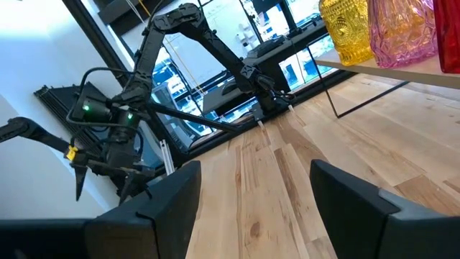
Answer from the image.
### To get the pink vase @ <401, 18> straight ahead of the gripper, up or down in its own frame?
up

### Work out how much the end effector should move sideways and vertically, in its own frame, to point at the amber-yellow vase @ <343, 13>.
right by 136 millimetres, up by 93 millimetres

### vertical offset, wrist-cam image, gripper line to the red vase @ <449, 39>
up by 58 millimetres

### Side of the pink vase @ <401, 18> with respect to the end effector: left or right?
right

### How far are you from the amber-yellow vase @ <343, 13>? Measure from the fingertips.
301 millimetres

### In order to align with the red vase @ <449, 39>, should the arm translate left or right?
right

